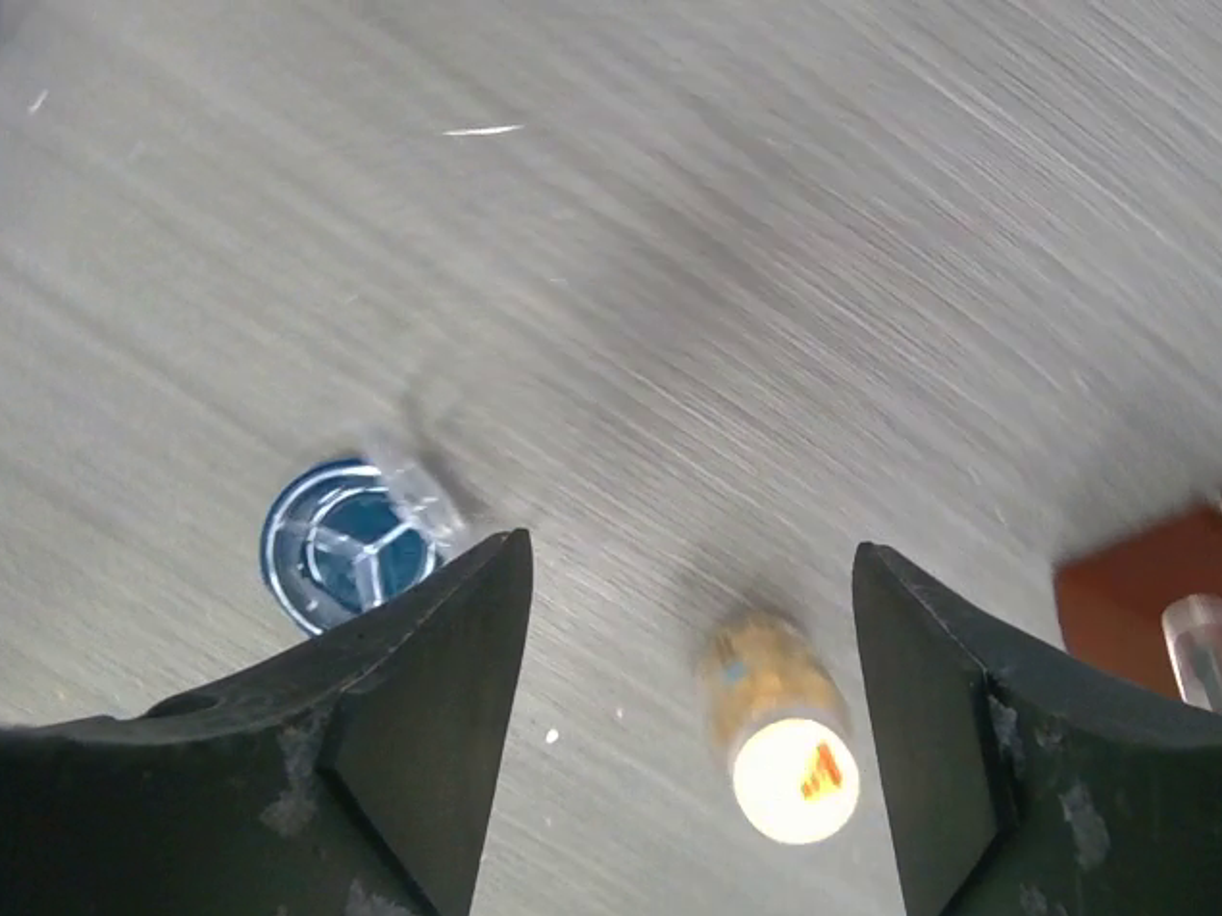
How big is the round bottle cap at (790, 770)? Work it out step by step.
Actual span ≈ 3.9 cm
Opposite edges: (768, 724), (824, 838)
Apparent span = sqrt((824 - 768)^2 + (838 - 724)^2) = 127 px
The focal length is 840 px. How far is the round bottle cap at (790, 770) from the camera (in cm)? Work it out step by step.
Depth = focal length * actual span / apparent span = 840 * 3.9 / 127 = 25.8 cm
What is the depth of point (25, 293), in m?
0.307
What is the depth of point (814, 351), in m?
0.330
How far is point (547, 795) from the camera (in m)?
0.345
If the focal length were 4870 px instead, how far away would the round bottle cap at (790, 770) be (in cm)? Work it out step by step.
Depth = focal length * actual span / apparent span = 4870 * 3.9 / 127 = 149.6 cm
